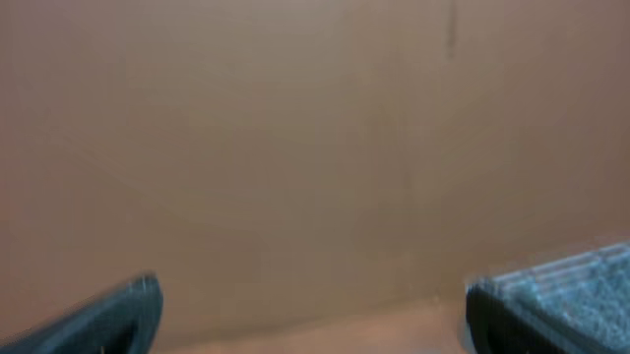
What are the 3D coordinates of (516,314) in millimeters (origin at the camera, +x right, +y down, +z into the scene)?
(46, 32, 73)

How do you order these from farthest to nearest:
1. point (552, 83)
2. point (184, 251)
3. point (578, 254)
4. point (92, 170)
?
point (578, 254) > point (552, 83) > point (184, 251) > point (92, 170)

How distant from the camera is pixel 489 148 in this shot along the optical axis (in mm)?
619

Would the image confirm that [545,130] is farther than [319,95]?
Yes

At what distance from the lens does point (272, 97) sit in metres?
0.489

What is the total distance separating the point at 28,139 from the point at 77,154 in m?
0.063

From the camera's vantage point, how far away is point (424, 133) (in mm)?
571

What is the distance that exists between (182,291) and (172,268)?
0.169 feet

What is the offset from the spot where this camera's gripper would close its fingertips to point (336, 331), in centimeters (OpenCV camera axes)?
(3.9, 26.2, 51.6)

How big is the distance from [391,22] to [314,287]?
0.495m

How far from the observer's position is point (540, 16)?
0.541 metres

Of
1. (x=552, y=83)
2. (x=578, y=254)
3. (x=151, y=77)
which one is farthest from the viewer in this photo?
(x=578, y=254)

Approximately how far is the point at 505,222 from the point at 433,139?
0.289 metres

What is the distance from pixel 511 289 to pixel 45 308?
85.2 cm

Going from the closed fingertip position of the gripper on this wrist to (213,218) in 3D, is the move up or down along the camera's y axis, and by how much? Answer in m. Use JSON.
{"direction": "down", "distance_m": 0.035}

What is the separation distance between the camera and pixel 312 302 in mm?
648

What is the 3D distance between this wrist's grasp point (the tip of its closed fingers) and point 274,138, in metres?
0.433

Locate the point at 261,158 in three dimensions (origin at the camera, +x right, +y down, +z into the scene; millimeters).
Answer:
(-89, -31, 520)

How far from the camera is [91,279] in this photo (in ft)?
1.778

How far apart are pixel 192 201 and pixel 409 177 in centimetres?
38.6

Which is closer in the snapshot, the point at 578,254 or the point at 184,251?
the point at 184,251

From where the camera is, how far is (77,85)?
0.435m

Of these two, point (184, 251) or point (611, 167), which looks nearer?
point (184, 251)

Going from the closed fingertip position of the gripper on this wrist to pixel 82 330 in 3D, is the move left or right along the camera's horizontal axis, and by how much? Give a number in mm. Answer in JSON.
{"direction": "left", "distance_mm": 46}

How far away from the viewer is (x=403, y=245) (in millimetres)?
652

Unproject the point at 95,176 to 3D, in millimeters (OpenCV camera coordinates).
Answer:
(-335, -2, 481)

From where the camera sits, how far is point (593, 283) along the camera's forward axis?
2.059 feet
